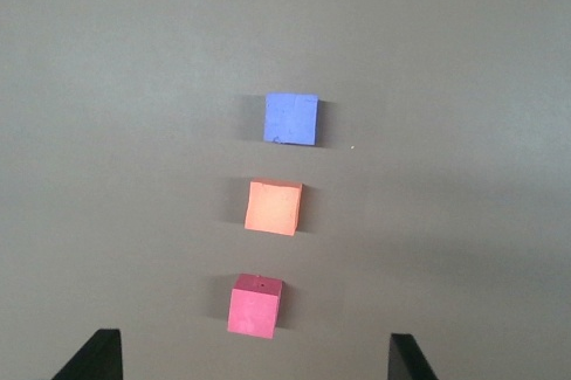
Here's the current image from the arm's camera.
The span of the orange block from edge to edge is 6.2 cm.
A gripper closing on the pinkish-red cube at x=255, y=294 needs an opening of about 6.0 cm.
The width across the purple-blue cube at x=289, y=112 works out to 5.9 cm.
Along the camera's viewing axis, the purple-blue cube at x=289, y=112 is 54.5 cm out.
